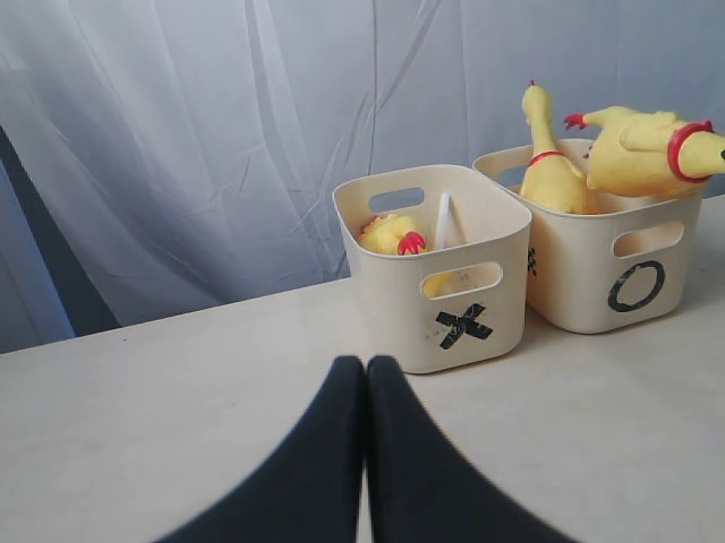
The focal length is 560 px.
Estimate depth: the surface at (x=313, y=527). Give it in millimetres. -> 61 millimetres
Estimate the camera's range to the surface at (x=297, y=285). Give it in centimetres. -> 97.0 centimetres
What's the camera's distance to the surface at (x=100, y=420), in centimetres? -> 57.4 centimetres
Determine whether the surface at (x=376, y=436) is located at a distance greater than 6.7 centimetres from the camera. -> yes
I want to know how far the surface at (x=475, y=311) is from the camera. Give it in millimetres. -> 536 millimetres
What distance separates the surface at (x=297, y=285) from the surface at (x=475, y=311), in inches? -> 19.2 inches
